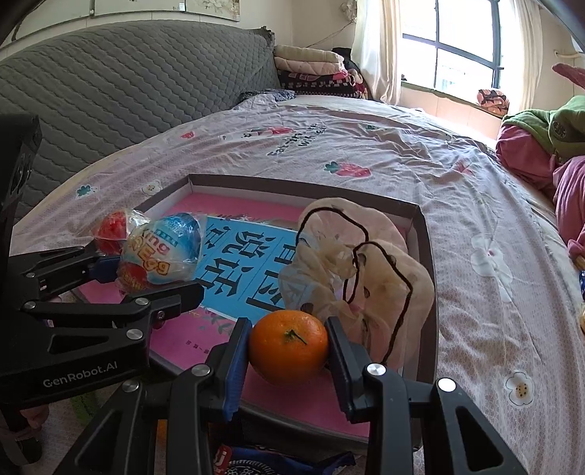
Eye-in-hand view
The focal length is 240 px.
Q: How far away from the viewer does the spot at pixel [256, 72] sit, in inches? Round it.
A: 50 in.
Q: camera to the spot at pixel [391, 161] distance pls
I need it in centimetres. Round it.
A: 42 cm.
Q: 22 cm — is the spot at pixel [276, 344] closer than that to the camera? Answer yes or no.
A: Yes.
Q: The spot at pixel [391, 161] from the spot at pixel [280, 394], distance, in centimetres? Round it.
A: 43 cm.
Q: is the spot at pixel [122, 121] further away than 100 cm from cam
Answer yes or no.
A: No.
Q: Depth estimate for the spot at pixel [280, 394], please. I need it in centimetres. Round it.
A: 11 cm.
